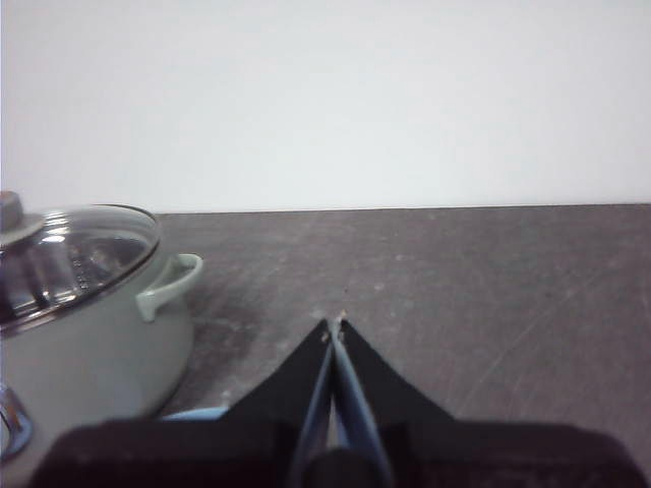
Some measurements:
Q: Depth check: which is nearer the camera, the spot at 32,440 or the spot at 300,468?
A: spot at 300,468
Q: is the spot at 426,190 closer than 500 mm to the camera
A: No.
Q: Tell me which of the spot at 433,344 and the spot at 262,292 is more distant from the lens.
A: spot at 262,292
